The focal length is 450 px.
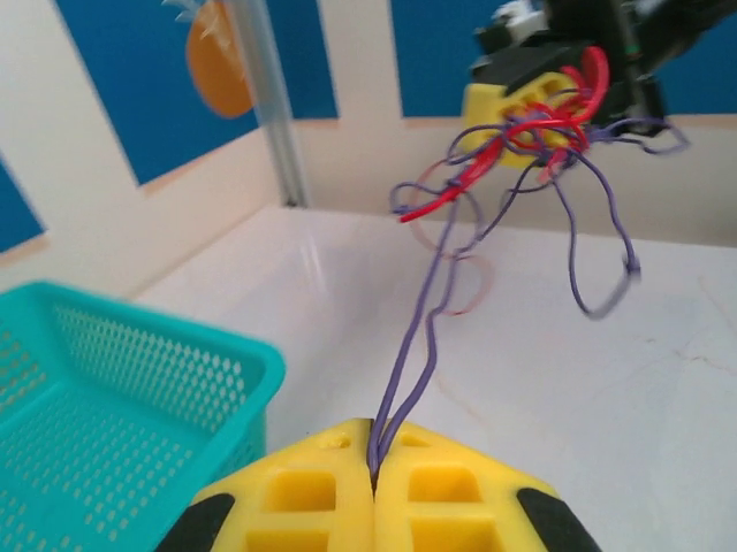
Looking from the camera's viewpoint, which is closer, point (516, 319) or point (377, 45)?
point (516, 319)

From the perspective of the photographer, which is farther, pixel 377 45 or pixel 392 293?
pixel 377 45

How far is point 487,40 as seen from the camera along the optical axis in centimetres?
31.5

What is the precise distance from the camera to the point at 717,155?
0.510 metres

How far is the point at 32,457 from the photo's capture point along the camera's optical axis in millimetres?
388

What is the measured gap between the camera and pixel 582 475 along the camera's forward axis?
0.998 ft

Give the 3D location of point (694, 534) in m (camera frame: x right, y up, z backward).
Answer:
(0.192, -0.153, -0.265)

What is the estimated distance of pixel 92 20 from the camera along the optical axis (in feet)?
1.681

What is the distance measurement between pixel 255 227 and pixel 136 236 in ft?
0.605

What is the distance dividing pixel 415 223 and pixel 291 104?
0.307m

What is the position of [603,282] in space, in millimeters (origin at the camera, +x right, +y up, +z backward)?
(247, -7, -473)

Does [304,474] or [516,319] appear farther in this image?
[516,319]

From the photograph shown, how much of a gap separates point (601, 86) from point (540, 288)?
0.948 ft

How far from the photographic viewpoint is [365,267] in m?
0.572

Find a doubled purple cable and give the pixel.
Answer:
(432, 345)

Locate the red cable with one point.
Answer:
(544,124)

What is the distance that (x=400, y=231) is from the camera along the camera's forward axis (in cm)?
63.8

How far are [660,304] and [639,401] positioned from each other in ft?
0.439

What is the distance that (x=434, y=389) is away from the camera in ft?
1.276
